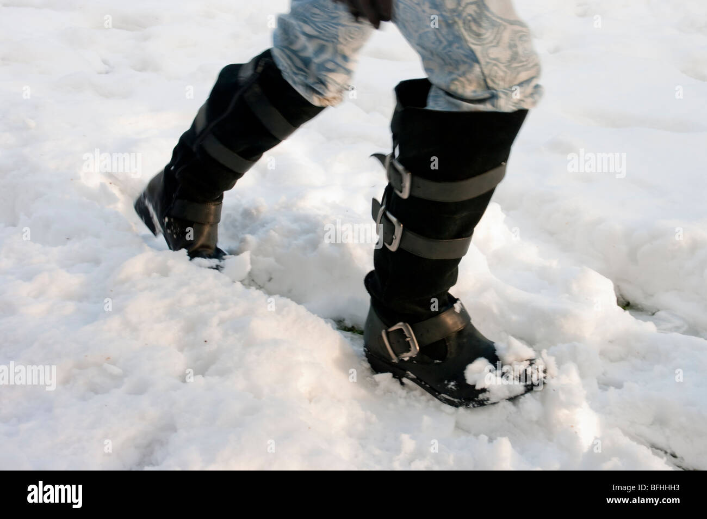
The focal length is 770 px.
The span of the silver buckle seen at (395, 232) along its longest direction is 2 inches.
